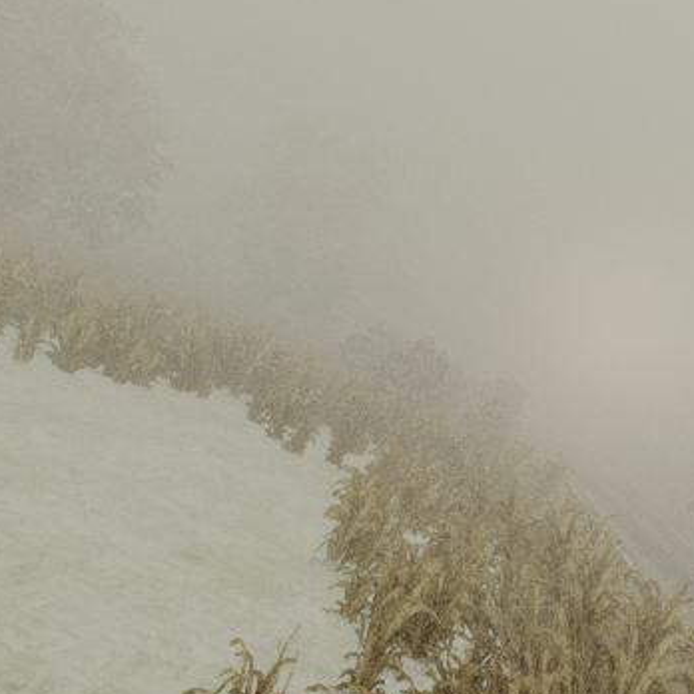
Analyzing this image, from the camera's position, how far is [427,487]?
1321 cm

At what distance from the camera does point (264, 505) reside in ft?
41.4

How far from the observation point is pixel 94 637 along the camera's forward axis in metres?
6.58

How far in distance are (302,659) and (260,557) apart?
2556 mm

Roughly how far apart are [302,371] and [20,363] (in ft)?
30.2

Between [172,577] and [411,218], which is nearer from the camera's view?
[172,577]

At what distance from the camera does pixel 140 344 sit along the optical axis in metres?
14.8

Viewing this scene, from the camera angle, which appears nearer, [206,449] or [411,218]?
[206,449]

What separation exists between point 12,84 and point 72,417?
27499mm

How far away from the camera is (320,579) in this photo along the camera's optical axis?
1001cm

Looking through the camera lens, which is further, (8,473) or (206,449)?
(206,449)

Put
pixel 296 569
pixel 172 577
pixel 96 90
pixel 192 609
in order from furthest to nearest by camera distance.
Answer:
1. pixel 96 90
2. pixel 296 569
3. pixel 172 577
4. pixel 192 609

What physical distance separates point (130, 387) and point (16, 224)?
25.9 meters

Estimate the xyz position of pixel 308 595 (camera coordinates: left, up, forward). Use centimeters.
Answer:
(60, -382, 960)

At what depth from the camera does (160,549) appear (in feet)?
29.7

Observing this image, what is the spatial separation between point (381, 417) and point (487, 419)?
13988 millimetres

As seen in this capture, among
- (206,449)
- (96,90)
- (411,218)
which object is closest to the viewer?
(206,449)

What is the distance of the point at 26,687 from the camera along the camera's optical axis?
5536mm

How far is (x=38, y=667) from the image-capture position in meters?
5.83
